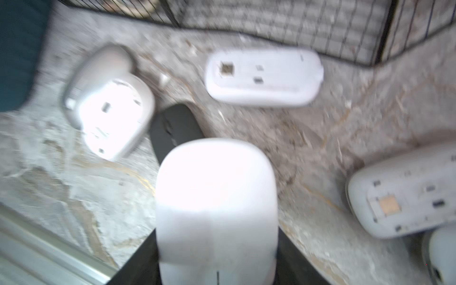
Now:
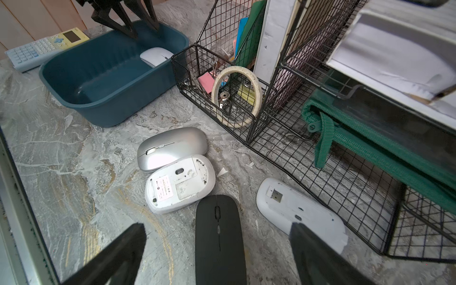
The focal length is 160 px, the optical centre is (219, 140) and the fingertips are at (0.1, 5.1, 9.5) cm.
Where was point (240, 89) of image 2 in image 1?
out of view
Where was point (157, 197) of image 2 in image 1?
[101, 146]
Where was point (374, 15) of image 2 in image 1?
out of view
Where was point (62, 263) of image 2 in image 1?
[71, 235]
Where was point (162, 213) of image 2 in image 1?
[121, 157]
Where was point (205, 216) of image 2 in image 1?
[158, 137]
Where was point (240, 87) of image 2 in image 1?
out of view
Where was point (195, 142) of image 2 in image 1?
[114, 63]
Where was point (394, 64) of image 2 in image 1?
out of view
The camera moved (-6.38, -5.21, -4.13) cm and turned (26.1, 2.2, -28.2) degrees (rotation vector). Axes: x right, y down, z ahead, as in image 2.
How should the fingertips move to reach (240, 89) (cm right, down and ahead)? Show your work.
In image 1: out of view, so can't triangulate
Depth by eye ≈ 31.4 cm
Right of the camera ≈ 4.1 cm
Down from the camera ≈ -9.4 cm
From the fingertips = (right, down, depth) − fingertips = (4.1, -9.4, 31.4) − (0.1, 5.1, 9.5) = (4.0, -14.5, 21.9) cm
Would closing now pinch that exact spot? no
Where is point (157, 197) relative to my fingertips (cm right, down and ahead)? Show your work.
In image 1: (101, 146)
Lens distortion: small
Corrected for the turn = (101, 146) rotated by (-26.1, -2.2, 28.2) degrees = (80, 157)
Shift in x = 80 − 157 = -77 px
Pixels from centre = 80 − 219 = -139 px
Depth = (focal length × move right − pixels from centre × move ahead) ÷ shift = (160 × (-6.38) − (-139) × (-4.13)) ÷ (-77) = (-1020.8 − 574.07) ÷ (-77) = -1594.87 ÷ (-77) = 20.7 cm
Right of the camera ≈ -8.0 cm
Down from the camera ≈ 6.8 cm
From the fingertips = (right, down, depth) − fingertips = (-8.0, 6.8, 20.7) − (0.1, 5.1, 9.5) = (-8.1, 1.7, 11.2) cm
Would closing now pinch that exact spot? no
